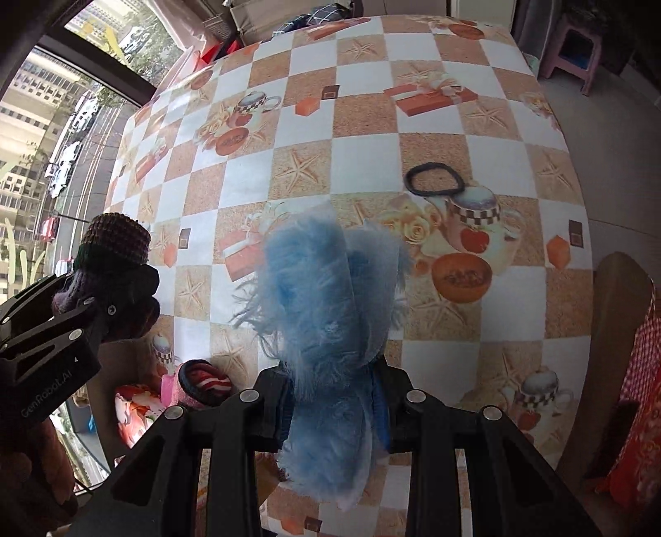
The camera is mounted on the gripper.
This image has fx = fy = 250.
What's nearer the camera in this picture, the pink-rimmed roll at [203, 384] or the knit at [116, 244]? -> The knit.
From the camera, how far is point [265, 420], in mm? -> 70 mm.
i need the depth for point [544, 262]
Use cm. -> 16.5 cm.
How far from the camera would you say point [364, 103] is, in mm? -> 220 mm.
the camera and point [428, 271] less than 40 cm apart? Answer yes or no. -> Yes.
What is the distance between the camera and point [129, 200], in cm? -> 32.3 cm.
